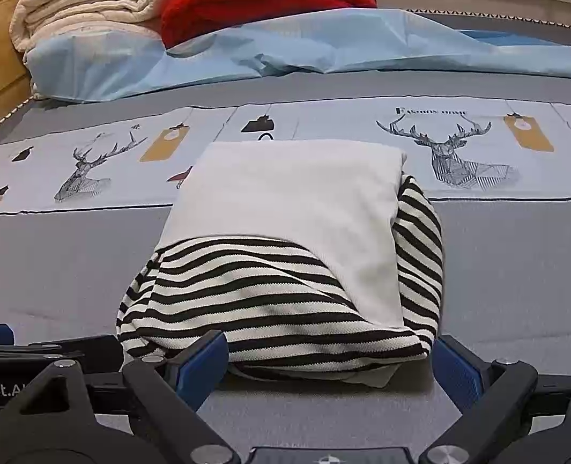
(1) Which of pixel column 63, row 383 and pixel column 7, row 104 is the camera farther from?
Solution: pixel column 7, row 104
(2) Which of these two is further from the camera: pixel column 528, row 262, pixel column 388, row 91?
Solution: pixel column 388, row 91
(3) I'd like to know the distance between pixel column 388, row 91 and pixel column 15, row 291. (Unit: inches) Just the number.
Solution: 28.0
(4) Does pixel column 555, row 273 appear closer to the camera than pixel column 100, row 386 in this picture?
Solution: No
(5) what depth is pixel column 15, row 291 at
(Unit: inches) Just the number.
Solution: 17.6
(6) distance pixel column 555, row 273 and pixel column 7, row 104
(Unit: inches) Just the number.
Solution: 59.6
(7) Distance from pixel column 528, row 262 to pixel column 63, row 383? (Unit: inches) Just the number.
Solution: 15.9
